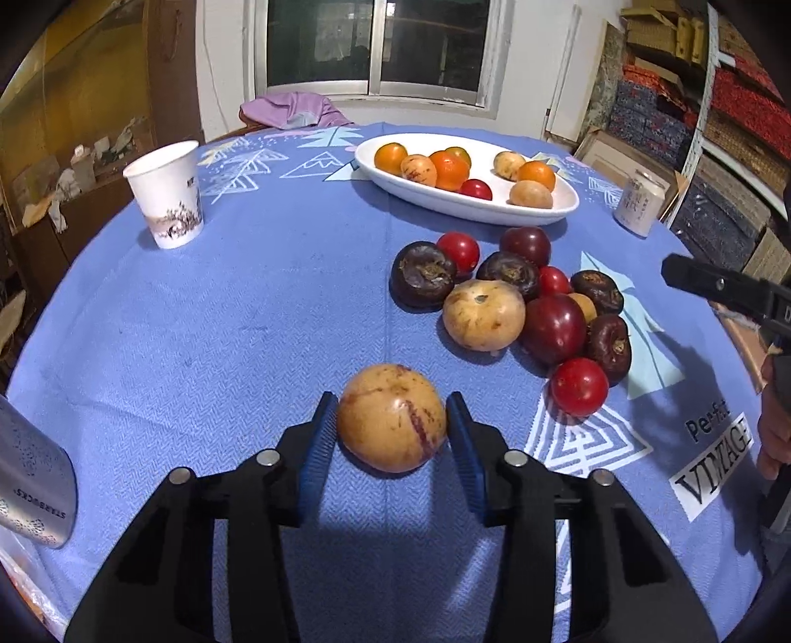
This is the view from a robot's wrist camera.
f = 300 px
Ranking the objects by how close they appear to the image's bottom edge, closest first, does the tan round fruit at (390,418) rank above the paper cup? Yes
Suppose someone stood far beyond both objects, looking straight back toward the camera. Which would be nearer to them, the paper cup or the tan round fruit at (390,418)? The paper cup
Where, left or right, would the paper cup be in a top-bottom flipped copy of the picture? Left
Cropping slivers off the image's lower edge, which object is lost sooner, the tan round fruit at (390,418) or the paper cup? The tan round fruit
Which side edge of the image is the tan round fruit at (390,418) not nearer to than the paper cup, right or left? Left
